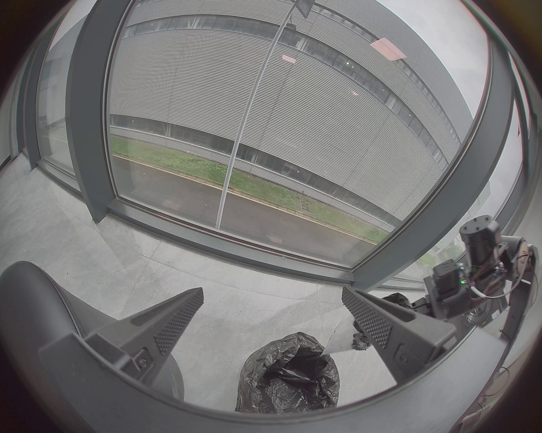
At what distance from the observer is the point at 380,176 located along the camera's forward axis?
0.44m

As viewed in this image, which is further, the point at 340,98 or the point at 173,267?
the point at 173,267

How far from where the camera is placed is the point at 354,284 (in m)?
0.75

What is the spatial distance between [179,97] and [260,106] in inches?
9.63

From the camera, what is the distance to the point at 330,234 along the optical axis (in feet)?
2.05

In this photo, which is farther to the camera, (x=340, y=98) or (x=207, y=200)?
(x=207, y=200)

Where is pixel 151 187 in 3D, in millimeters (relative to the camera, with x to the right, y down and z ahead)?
(-496, -125, 495)

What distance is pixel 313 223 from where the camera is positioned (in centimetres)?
58.7

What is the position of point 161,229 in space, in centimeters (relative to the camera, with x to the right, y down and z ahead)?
(-46.5, 4.9, 53.6)

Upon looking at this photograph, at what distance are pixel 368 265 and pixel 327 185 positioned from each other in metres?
0.56

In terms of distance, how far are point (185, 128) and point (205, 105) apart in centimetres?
9.8

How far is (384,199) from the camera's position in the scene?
0.49 meters

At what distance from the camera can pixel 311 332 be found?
505 mm

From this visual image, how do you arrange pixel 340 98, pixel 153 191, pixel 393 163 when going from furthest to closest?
pixel 153 191 > pixel 393 163 > pixel 340 98

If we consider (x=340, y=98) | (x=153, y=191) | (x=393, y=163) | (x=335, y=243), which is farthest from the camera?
(x=335, y=243)

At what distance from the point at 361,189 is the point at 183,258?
28.99 inches

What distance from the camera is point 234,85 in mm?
296

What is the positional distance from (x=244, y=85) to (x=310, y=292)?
2.723 feet

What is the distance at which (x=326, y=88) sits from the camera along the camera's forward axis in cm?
29.1

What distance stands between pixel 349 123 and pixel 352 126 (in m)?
0.01

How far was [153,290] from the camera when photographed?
1.297 ft

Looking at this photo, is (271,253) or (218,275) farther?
(271,253)

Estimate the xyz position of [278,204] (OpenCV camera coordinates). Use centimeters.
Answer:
(2.7, -4.8, 53.6)
